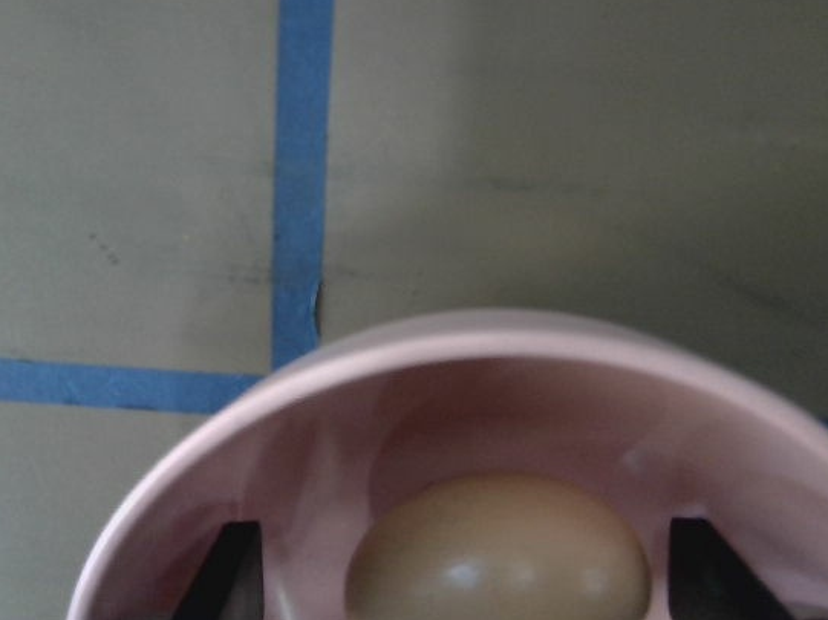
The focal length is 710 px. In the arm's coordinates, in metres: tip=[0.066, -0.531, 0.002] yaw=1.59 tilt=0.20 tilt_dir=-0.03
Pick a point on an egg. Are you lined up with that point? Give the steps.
Egg: pixel (492, 561)
Where the gripper would land: (460, 535)
Gap right in the picture ≈ 0.003 m
Gap up in the picture ≈ 0.020 m, after correcting for the viewing angle (in raw pixels, the point is below the landing spot)
Picture right, in the arm's axes = (cos(yaw), sin(yaw)) = (cos(1.59), sin(1.59)) = (-0.019, 1.000)
Picture up, in the arm's axes = (-sin(yaw), cos(yaw)) = (-1.000, -0.019)
Move = gap right * picture right + gap up * picture up = 0.003 * (-0.019, 1.000) + 0.020 * (-1.000, -0.019) = (-0.020, 0.003) m
Goal = tip + move = (0.066, -0.531) + (-0.020, 0.003) = (0.046, -0.528) m
Distance to move = sqrt((-0.020)^2 + 0.003^2) = 0.02022 m
Lined up (within 0.02 m)? 0.02022 >= 0.02, so no
